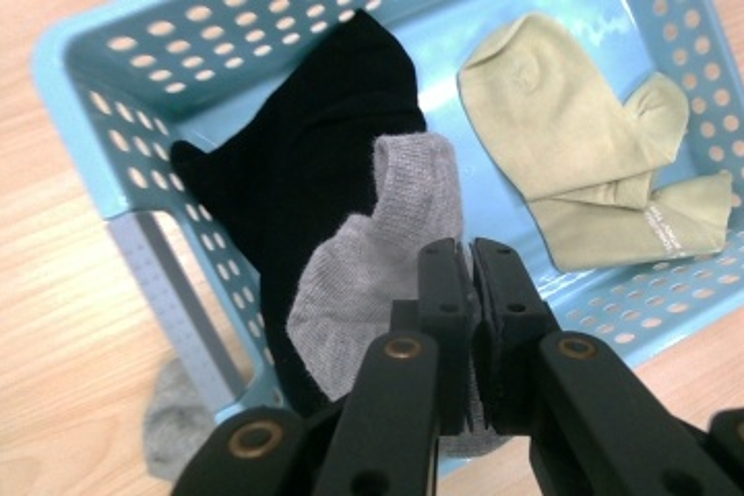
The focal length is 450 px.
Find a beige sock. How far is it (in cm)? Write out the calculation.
Location: (577, 147)
Edge pixels: (464, 71), (655, 168)
Size in pixels = √((655 - 464)² + (168 - 71)²) = 214 px
Real size ≈ 12.0 cm
Depth = focal length × real size / size in pixels = 450 × 12.0 / 214 = 25.2 cm
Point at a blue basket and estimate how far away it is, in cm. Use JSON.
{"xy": [158, 71], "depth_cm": 19.2}
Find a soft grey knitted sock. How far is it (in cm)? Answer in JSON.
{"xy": [178, 422], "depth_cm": 21.5}
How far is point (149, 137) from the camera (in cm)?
19.5
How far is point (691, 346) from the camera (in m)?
0.289
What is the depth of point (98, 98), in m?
0.167
